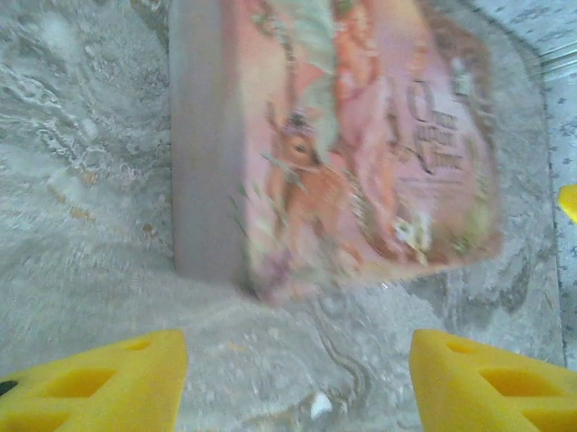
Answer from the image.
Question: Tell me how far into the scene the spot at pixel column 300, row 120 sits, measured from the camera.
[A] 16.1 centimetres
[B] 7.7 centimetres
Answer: A

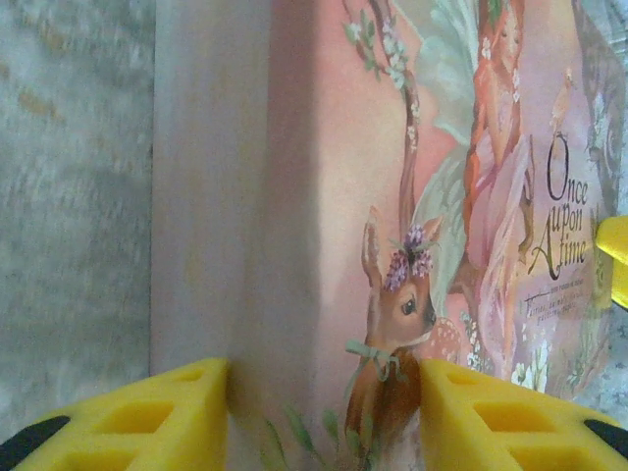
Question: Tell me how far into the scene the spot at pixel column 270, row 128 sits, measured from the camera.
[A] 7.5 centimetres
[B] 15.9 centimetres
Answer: A

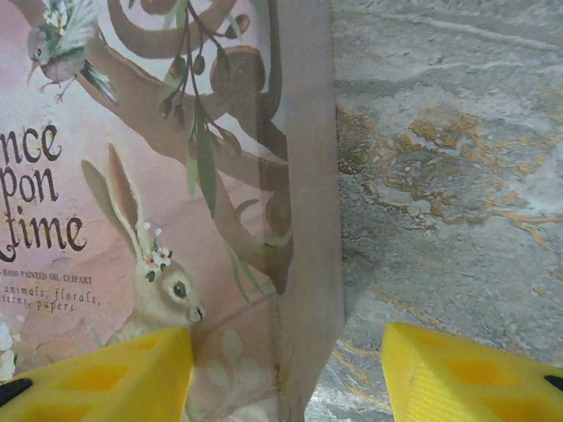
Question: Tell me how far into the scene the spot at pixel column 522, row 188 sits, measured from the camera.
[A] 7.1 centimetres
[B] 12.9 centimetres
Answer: B

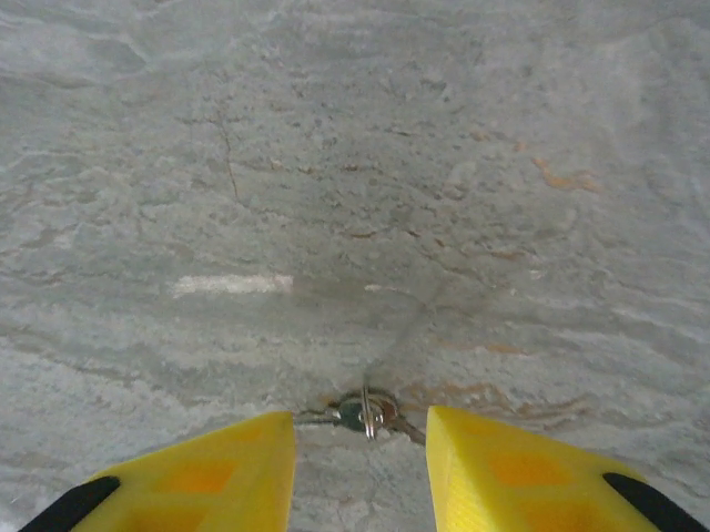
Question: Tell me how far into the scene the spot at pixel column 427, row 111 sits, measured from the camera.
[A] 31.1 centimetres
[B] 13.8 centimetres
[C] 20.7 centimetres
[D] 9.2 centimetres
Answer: D

